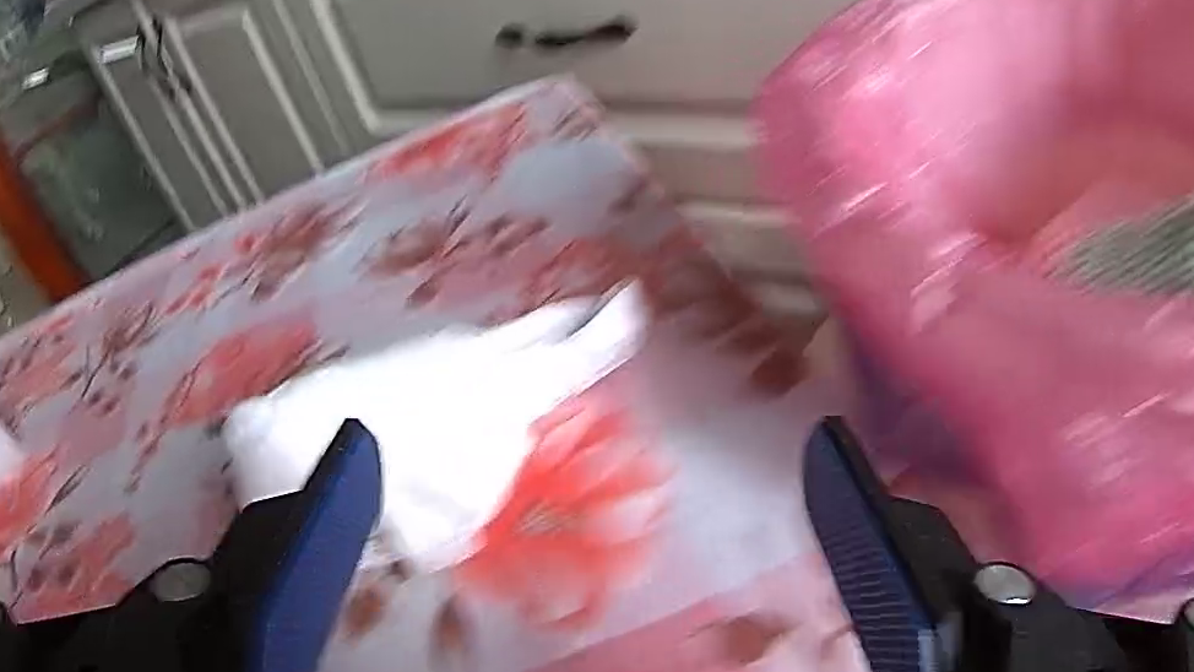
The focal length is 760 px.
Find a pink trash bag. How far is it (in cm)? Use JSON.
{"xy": [970, 123], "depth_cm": 30.0}
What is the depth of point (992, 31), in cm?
28.1
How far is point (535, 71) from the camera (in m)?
0.64
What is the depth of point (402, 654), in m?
0.19
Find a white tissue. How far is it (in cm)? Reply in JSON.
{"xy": [452, 400], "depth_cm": 20.6}
